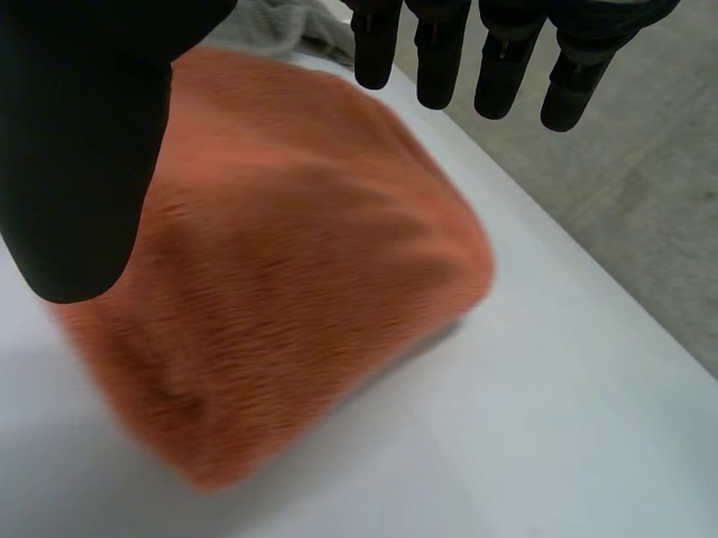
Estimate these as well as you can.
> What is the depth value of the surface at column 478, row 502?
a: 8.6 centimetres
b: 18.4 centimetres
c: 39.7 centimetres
b
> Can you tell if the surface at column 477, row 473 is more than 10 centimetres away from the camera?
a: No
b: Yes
b
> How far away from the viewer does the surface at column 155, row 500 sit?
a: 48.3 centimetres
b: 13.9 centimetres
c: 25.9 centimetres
b
